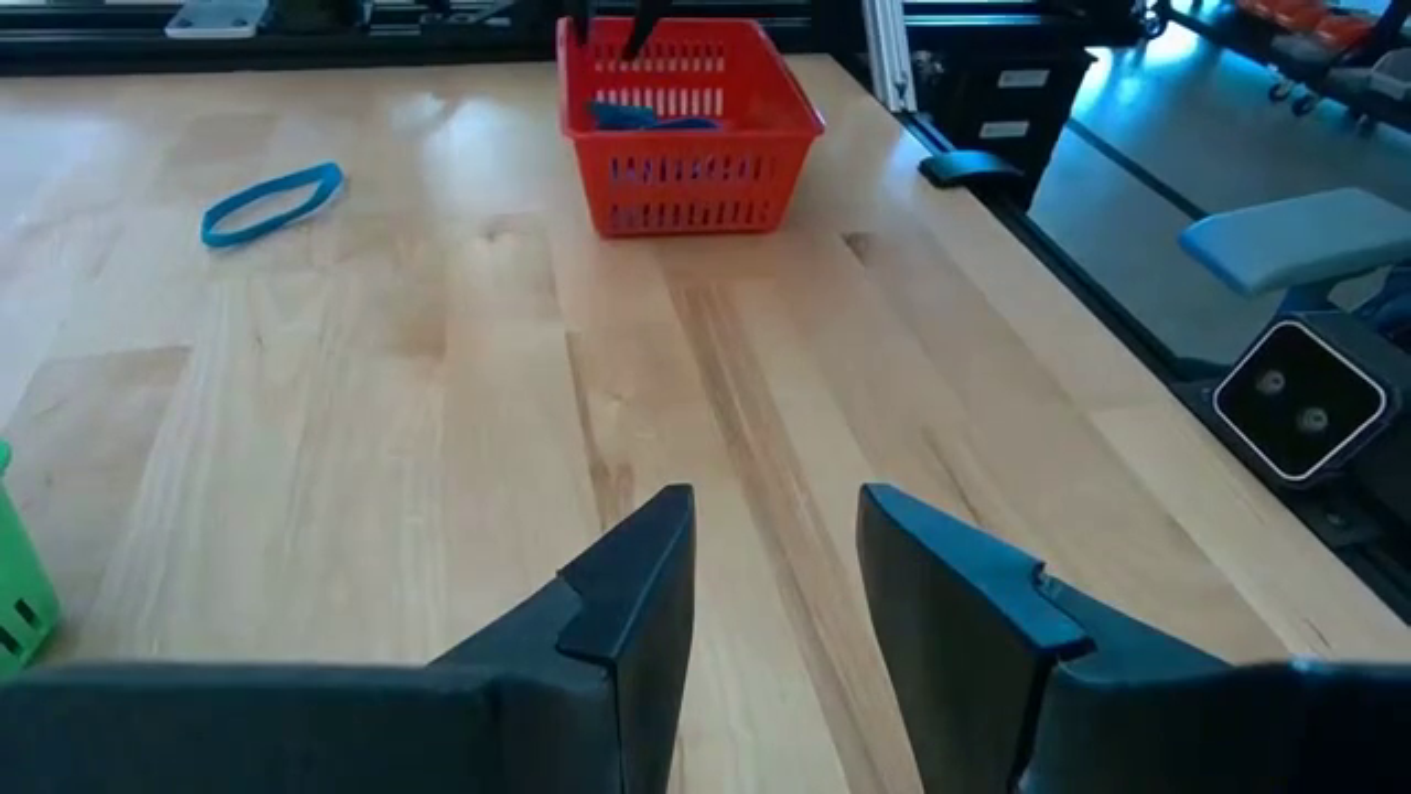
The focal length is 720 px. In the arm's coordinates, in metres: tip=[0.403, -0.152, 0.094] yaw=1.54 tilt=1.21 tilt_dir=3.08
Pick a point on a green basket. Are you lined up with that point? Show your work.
Green basket: pixel (40, 603)
Where the gripper would land, going straight down: (726, 781)
Error right in the image ~ -0.176 m
Error up in the image ~ 0.033 m
Image right, in the arm's axes = (cos(yaw), sin(yaw)) = (cos(1.54), sin(1.54)) = (0.031, 1.000)
Image up, in the arm's axes = (-sin(yaw), cos(yaw)) = (-1.000, 0.031)
Move = error right * image right + error up * image up = -0.176 * (0.031, 1.000) + 0.033 * (-1.000, 0.031) = (-0.038, -0.175) m
Goal = tip + move = (0.403, -0.152) + (-0.038, -0.175) = (0.365, -0.327) m
Distance to move = sqrt((-0.038)**2 + (-0.175)**2) = 0.179 m
Lined up (within 0.02 m)? 0.179 >= 0.02, so no
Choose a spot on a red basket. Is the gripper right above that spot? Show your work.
Red basket: pixel (673, 179)
Where the gripper would land, going straight down: (726, 781)
Error right in the image ~ -0.025 m
Error up in the image ~ 0.233 m
Image right, in the arm's axes = (cos(yaw), sin(yaw)) = (cos(1.54), sin(1.54)) = (0.031, 1.000)
Image up, in the arm's axes = (-sin(yaw), cos(yaw)) = (-1.000, 0.031)
Move = error right * image right + error up * image up = -0.025 * (0.031, 1.000) + 0.233 * (-1.000, 0.031) = (-0.234, -0.018) m
Goal = tip + move = (0.403, -0.152) + (-0.234, -0.018) = (0.169, -0.170) m
Distance to move = sqrt((-0.234)**2 + (-0.018)**2) = 0.235 m
Lined up (within 0.02 m)? 0.235 >= 0.02, so no
